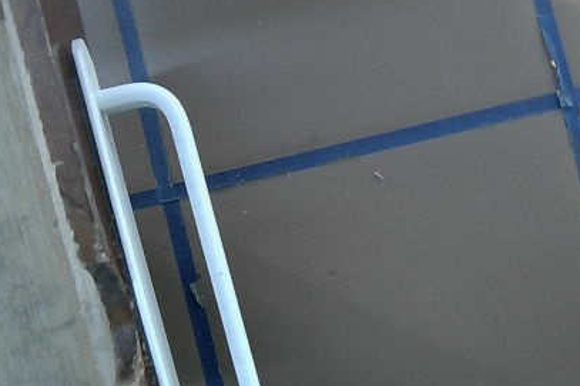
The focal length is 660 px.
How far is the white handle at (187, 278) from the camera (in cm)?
23.6
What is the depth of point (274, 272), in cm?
38.3
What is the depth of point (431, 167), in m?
0.38
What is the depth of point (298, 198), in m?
0.38
